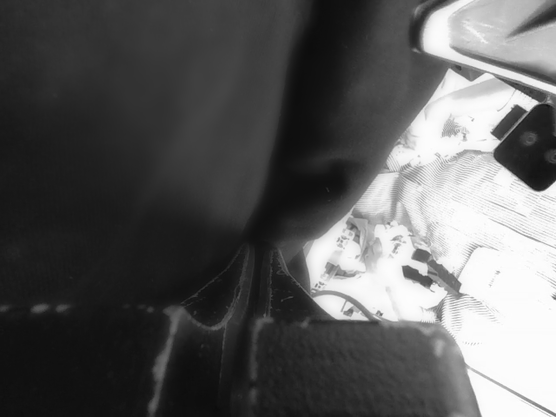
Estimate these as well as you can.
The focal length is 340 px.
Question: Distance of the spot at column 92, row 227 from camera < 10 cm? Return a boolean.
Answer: true

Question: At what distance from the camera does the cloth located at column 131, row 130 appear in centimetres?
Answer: ~8 cm

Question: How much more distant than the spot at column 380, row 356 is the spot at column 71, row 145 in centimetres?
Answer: ~4 cm

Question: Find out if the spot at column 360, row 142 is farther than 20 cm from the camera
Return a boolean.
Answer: false

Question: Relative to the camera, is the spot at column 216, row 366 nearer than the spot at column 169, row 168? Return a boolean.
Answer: true

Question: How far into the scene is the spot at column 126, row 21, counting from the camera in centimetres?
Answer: ~6 cm

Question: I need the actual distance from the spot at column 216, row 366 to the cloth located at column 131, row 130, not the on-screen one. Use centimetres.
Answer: ~5 cm

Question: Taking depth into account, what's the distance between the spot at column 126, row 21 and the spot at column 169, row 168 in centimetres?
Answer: ~4 cm

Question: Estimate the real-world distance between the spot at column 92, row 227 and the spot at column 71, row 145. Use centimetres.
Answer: ~2 cm

